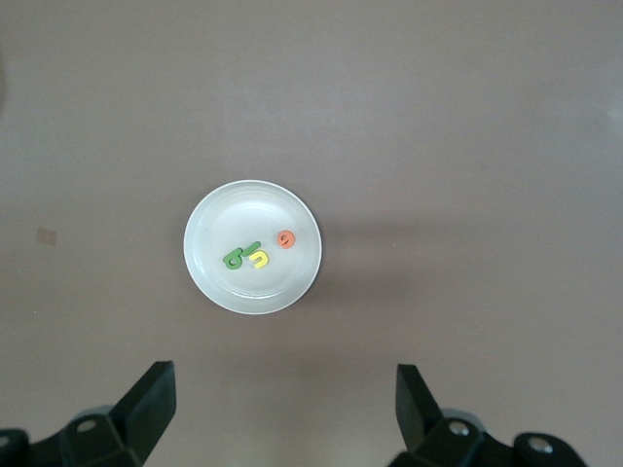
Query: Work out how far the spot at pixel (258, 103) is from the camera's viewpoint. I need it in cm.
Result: Approximately 52.9 cm.
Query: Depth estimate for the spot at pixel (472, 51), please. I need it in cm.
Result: It's about 51.2 cm away.
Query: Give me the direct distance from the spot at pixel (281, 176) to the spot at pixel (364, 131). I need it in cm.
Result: 13.4 cm
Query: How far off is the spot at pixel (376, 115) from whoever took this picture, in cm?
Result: It's roughly 52.9 cm from the lens.
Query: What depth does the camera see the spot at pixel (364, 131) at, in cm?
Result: Its depth is about 53.4 cm.
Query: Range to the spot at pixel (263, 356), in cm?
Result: Somewhere near 59.8 cm.
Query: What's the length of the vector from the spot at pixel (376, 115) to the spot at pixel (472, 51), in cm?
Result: Around 15.5 cm, point to point.
